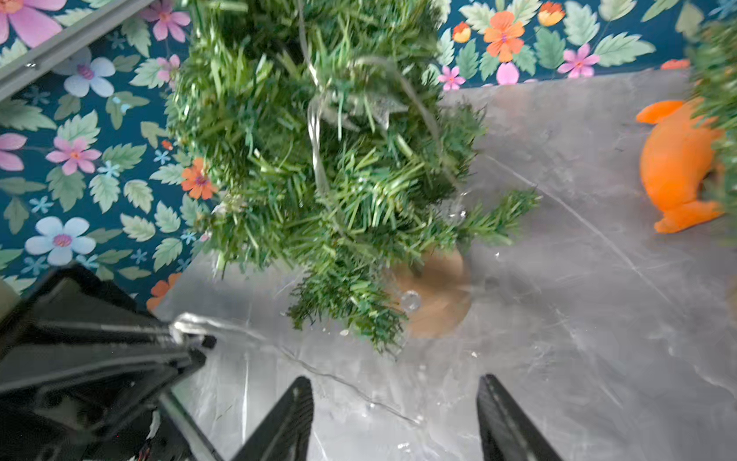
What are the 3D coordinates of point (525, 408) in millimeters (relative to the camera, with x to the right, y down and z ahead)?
(150, 158, 278)

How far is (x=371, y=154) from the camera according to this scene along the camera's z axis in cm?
16.3

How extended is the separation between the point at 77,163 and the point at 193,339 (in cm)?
66.3

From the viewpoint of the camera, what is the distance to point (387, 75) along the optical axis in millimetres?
155

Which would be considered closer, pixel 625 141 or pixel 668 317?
pixel 668 317

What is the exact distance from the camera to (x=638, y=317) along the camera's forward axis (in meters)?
0.27

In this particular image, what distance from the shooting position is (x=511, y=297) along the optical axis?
337 mm

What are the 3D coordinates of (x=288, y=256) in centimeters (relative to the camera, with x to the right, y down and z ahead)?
(-4.7, 1.4, 18.1)

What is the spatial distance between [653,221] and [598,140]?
13.9 cm

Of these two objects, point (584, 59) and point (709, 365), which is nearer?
point (709, 365)

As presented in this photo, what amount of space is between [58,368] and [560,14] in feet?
2.20

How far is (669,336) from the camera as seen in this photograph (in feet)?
0.83

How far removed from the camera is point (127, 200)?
67.1cm

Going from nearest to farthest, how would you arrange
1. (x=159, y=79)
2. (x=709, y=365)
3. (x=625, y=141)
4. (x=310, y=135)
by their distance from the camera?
1. (x=310, y=135)
2. (x=709, y=365)
3. (x=625, y=141)
4. (x=159, y=79)

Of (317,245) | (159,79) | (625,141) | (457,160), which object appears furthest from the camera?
(159,79)

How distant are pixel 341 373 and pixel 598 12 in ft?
2.04

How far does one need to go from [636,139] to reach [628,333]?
0.25 meters

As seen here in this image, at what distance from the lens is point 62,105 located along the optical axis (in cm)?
57.4

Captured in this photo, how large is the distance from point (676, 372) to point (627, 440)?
7.0 cm

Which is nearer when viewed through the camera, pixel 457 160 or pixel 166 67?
pixel 457 160

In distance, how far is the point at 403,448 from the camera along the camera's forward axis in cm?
30.9

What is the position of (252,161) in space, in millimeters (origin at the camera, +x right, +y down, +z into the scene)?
(-66, -38, 174)

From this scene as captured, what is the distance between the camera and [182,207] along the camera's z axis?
75.3 centimetres
